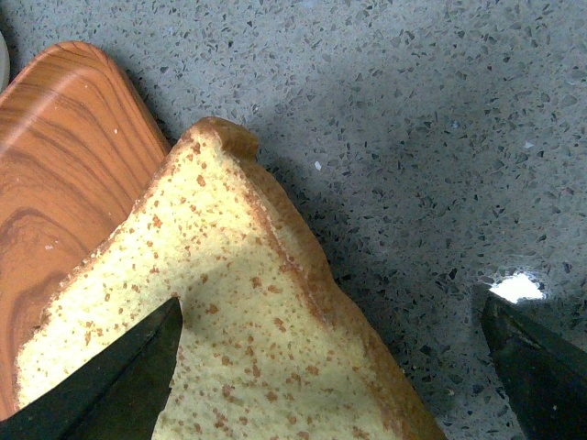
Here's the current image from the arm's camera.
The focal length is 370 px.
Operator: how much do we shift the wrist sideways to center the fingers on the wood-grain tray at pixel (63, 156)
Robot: Roughly 11.0 cm to the left.
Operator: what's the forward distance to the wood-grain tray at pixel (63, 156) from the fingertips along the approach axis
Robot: Roughly 7.7 cm.
